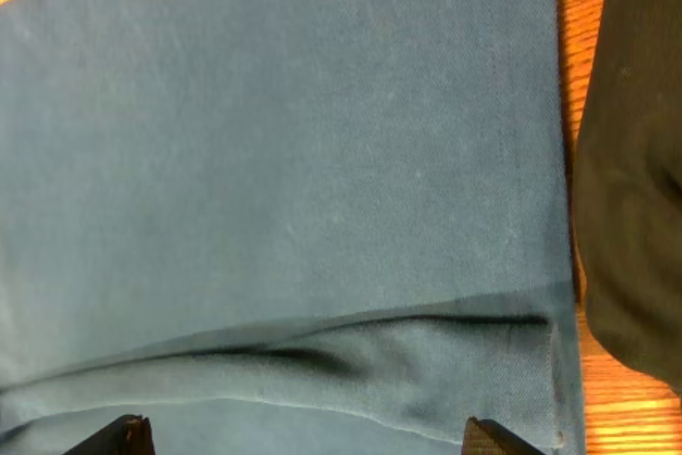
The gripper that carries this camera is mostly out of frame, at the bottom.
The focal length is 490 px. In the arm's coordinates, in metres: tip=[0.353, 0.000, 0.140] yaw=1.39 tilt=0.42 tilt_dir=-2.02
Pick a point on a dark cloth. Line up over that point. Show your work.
Dark cloth: pixel (681, 169)
Going straight down, the gripper lands at: (437, 245)
Offset right in the picture ≈ 0.079 m
Offset up in the picture ≈ 0.043 m
Picture right, in the arm's axes = (cos(yaw), sin(yaw)) = (cos(1.39), sin(1.39)) = (0.180, 0.984)
Picture up, in the arm's axes = (-sin(yaw), cos(yaw)) = (-0.984, 0.180)
Move = offset right × picture right + offset up × picture up = 0.079 × (0.180, 0.984) + 0.043 × (-0.984, 0.180) = (-0.028, 0.085) m
Target = tip + move = (0.353, 0.000) + (-0.028, 0.085) = (0.325, 0.085) m
Distance to move = √((-0.028)² + 0.085²) = 0.089 m
Lined up to begin with (within 0.02 m)? 0.089 ≥ 0.02, so no
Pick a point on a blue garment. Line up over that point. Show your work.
Blue garment: pixel (200, 202)
Going straight down, the gripper lands at: (437, 245)
Offset right in the picture ≈ -0.135 m
Offset up in the picture ≈ 0.009 m
Picture right, in the arm's axes = (cos(yaw), sin(yaw)) = (cos(1.39), sin(1.39)) = (0.180, 0.984)
Picture up, in the arm's axes = (-sin(yaw), cos(yaw)) = (-0.984, 0.180)
Move = offset right × picture right + offset up × picture up = -0.135 × (0.180, 0.984) + 0.009 × (-0.984, 0.180) = (-0.033, -0.131) m
Target = tip + move = (0.353, 0.000) + (-0.033, -0.131) = (0.320, -0.131) m
Distance to move = √((-0.033)² + (-0.131)²) = 0.135 m
Lined up to begin with (within 0.02 m)? 0.135 ≥ 0.02, so no
